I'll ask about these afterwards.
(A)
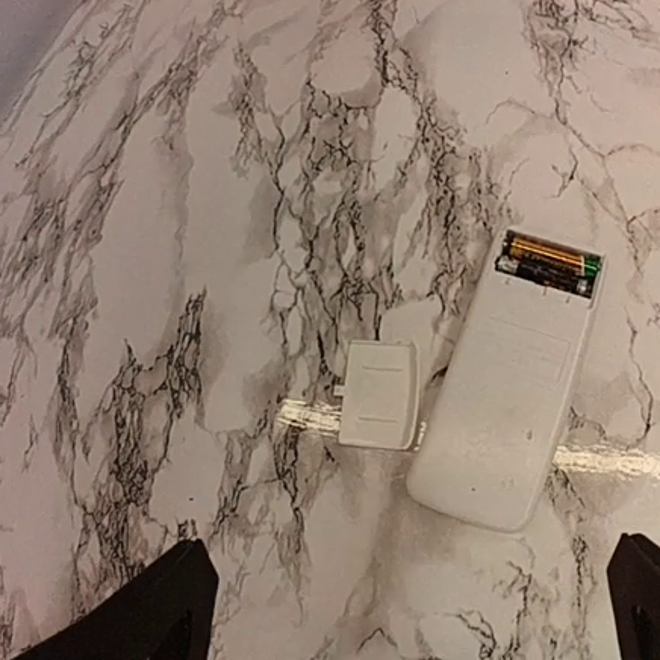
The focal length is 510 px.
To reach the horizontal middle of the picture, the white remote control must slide left.
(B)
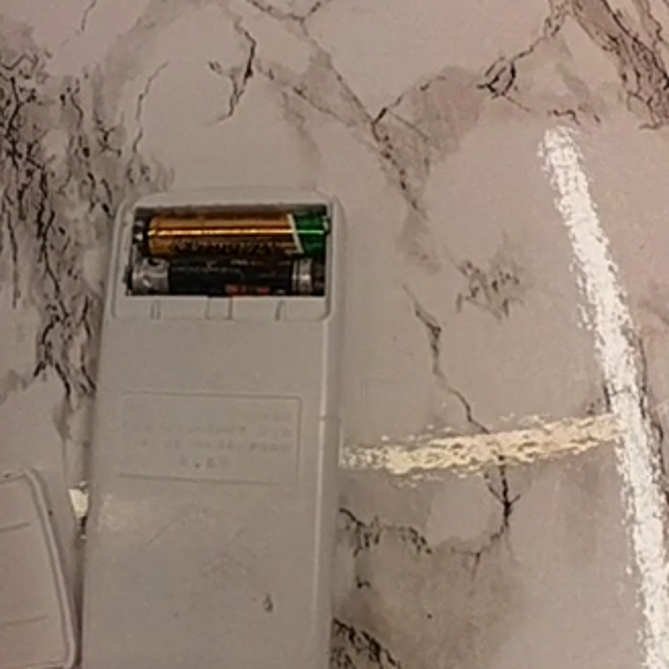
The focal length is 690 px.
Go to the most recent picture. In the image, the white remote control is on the left.
